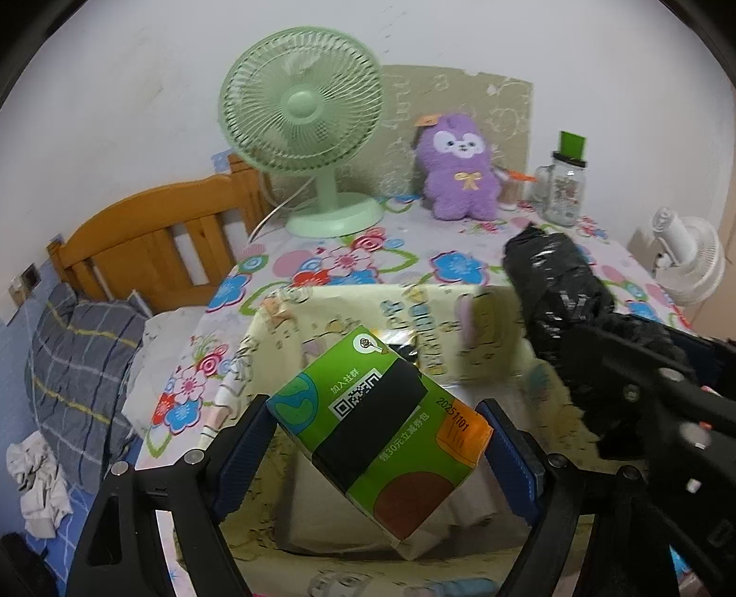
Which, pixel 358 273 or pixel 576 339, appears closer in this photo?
pixel 576 339

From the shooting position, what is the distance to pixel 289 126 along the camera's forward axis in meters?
0.298

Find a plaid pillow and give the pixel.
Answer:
[74,368]

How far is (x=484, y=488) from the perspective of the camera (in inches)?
5.41

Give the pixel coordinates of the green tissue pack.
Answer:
(370, 415)

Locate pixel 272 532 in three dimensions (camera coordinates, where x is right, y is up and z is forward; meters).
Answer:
(-0.054, -0.128, 0.114)

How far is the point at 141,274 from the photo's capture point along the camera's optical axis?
2.120 feet

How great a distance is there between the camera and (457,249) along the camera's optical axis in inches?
15.34

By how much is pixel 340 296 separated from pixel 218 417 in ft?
0.309

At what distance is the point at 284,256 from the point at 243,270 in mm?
64

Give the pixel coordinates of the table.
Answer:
[370,255]

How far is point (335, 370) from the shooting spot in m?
0.108

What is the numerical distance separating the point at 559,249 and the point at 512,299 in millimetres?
58

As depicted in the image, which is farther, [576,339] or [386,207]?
[386,207]

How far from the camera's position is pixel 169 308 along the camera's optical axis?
72.5cm

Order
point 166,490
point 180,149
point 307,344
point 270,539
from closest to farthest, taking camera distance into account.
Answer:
point 166,490 < point 270,539 < point 307,344 < point 180,149

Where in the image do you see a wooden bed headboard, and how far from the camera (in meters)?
(150,227), 0.564 meters

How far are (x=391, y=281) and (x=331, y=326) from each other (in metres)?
0.169

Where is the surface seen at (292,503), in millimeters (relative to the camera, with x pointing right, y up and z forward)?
(-44, -116, 131)

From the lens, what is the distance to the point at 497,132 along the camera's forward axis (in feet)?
1.599

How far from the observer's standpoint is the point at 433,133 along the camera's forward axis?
0.446 m
